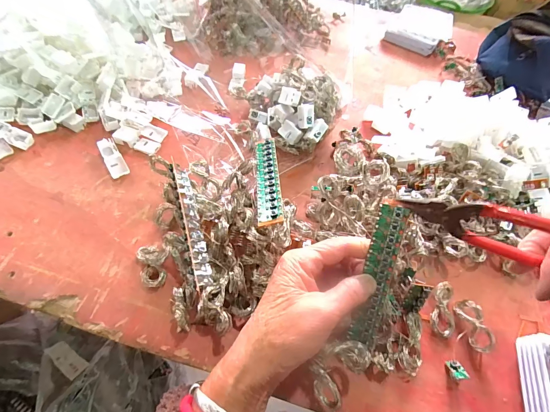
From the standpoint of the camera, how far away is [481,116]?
1.322ft

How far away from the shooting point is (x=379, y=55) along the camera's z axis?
21.50 inches

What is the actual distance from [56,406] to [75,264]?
310mm

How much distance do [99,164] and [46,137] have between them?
0.325 feet

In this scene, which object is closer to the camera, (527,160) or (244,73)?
(527,160)

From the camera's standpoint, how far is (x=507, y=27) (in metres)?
0.496

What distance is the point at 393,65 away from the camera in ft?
1.711

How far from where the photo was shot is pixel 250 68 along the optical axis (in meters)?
0.509

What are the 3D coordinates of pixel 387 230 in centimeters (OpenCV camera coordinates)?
(8.4, 1.8, 23.3)

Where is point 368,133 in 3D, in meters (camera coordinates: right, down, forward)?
(0.128, -0.100, 0.430)

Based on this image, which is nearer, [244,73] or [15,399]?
[244,73]

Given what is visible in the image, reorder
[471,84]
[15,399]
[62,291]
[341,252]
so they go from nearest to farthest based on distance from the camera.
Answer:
[341,252], [62,291], [471,84], [15,399]

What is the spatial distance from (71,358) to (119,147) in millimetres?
394

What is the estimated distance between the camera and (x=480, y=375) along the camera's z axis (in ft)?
0.881

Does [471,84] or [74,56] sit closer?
[74,56]

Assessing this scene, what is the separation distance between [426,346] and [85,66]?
0.511 m

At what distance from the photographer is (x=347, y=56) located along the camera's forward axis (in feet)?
1.745

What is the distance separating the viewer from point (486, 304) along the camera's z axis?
12.09 inches

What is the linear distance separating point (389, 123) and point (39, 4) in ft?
1.766

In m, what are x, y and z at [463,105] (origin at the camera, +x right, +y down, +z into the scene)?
(0.253, -0.134, 0.418)

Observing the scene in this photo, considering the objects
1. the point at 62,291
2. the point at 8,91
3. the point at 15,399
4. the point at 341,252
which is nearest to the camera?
the point at 341,252

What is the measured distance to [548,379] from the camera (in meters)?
0.246

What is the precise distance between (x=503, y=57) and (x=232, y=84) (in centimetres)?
42.0
